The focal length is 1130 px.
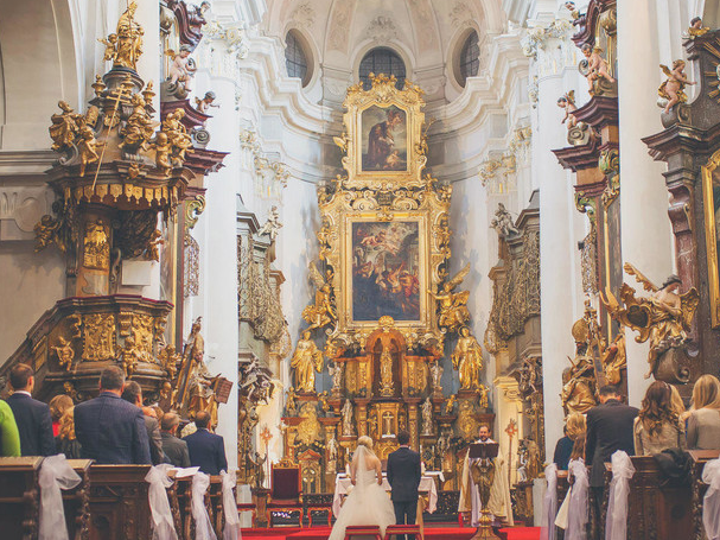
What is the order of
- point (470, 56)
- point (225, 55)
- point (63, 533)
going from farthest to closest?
point (470, 56)
point (225, 55)
point (63, 533)

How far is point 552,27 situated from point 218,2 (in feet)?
18.3

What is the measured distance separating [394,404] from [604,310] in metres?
13.5

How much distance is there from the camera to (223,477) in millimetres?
9493

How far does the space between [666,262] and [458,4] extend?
19319mm

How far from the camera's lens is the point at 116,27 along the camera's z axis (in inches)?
480

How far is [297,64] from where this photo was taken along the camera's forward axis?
2937cm

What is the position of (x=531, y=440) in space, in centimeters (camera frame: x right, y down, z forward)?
(300, 298, 1953)

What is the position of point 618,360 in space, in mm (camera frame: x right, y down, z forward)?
(2682, 935, 11599)

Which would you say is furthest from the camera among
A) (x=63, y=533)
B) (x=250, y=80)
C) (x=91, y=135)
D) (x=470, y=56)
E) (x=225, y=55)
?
(x=470, y=56)

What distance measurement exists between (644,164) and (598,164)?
84.9 inches

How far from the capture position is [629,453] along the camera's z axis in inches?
314

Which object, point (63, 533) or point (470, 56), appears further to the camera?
point (470, 56)

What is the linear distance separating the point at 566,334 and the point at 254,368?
5.93 m

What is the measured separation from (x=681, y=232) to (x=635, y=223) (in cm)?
125

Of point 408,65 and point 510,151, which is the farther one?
point 408,65

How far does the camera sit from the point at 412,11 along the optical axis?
97.4 feet

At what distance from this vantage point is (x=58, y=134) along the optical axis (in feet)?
35.6

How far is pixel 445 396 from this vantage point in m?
25.9

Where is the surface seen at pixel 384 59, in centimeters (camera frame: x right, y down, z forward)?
(67, -561, 3032)

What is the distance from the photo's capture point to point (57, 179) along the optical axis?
1102cm

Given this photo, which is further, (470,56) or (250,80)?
(470,56)

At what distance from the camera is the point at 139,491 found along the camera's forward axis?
21.9 ft
